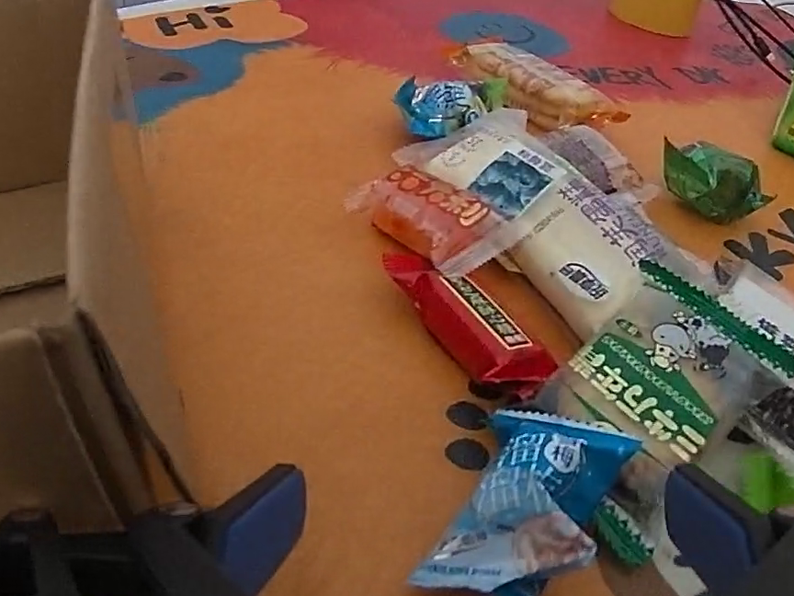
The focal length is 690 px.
[request] Looking at the frame, which way is the red foil bar from the blue-and-white plastic snack pouch, up or down?
(A) down
(B) up
[reply] (B) up
[request] In terms of width, is the red foil bar larger than 0.01m?
(A) No
(B) Yes
[reply] (B) Yes
[request] Which side of the image should the blue-and-white plastic snack pouch move toward to become horizontally centred?
(A) left
(B) right
[reply] (A) left
